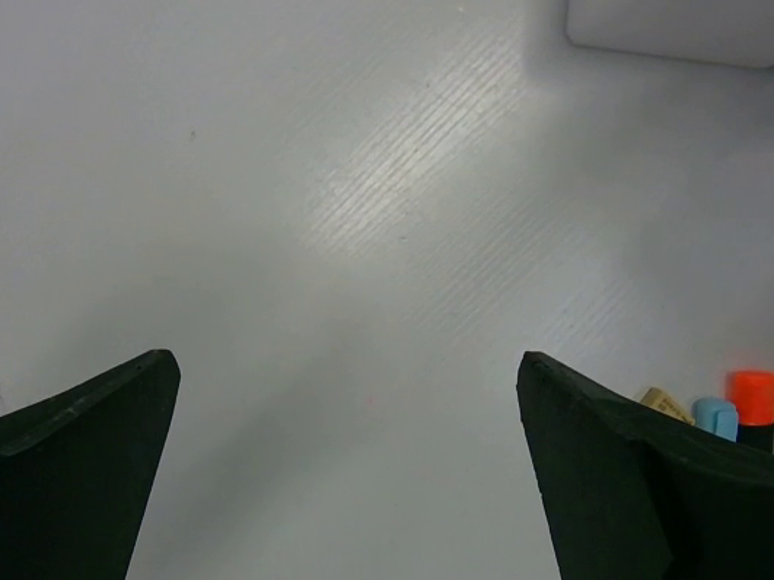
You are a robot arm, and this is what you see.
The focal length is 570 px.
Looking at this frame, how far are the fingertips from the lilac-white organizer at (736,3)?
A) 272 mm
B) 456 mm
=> A)
